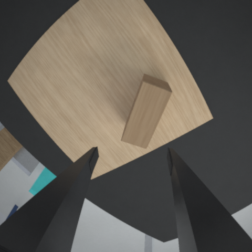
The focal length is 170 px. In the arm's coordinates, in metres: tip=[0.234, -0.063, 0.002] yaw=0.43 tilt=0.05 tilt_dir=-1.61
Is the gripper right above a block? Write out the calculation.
Block: pixel (146, 110)
Spot straight below the gripper: (139, 107)
Offset right in the picture ≈ 0.011 m
Offset up in the picture ≈ -0.005 m
Picture right, in the arm's axes = (cos(yaw), sin(yaw)) = (cos(0.43), sin(0.43)) = (0.909, 0.417)
Picture up, in the arm's axes = (-sin(yaw), cos(yaw)) = (-0.417, 0.909)
Move = offset right * picture right + offset up * picture up = 0.011 * (0.909, 0.417) + (-0.005) * (-0.417, 0.909) = (0.012, 0.000) m
Goal = tip + move = (0.234, -0.063) + (0.012, 0.000) = (0.246, -0.063) m
Distance to move = sqrt(0.012^2 + 0.000^2) = 0.012 m
Lined up (within 0.02 m)? 0.012 < 0.02, so yes
